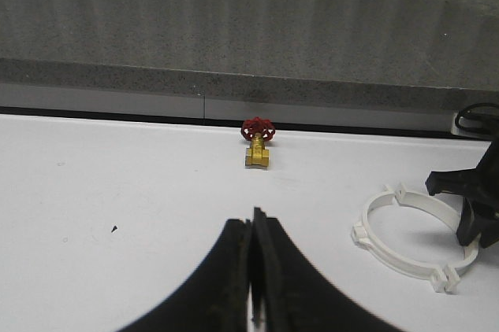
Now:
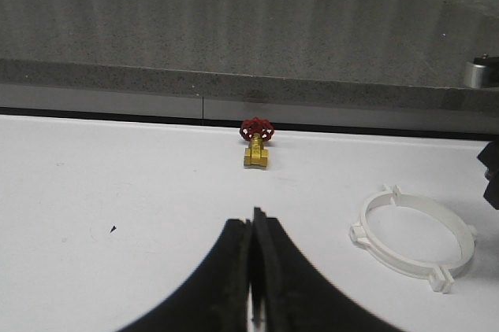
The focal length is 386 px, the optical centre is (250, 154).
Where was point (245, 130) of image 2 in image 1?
[246, 130]
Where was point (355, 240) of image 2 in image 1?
[357, 240]
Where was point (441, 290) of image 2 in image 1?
[443, 291]
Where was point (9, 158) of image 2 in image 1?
[9, 158]
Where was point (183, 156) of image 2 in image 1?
[184, 156]
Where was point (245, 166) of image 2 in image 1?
[246, 166]
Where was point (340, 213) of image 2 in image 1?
[342, 213]
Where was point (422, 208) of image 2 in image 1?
[424, 209]
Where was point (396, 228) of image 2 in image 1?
[397, 228]
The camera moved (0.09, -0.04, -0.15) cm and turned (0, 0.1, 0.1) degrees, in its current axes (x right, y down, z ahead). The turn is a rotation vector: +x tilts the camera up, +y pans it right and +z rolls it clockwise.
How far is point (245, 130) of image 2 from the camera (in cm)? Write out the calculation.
Same point in image 1: (246, 130)
Lens distortion: small
Without the rotation = (246, 130) rotated by (0, -0.1, -0.1) degrees = (245, 130)
Shift in x = 245 - 245 = 0 px, too small to triangulate
Depth ≈ 59.4 cm
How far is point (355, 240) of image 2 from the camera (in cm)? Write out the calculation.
Same point in image 1: (357, 240)
Lens distortion: small
Without the rotation = (357, 240) rotated by (0, -0.1, -0.1) degrees = (356, 240)
Shift in x = 356 - 355 = 1 px, too small to triangulate
Depth ≈ 45.3 cm
